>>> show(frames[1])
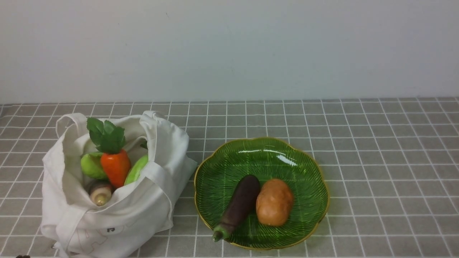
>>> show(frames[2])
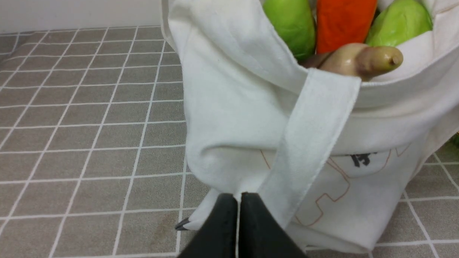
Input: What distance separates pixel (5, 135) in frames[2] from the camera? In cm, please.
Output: 35.3
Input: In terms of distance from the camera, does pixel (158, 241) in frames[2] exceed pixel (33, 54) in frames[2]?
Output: no
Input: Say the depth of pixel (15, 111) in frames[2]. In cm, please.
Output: 38.5
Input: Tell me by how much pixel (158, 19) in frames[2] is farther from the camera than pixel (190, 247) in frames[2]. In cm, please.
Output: 47.0
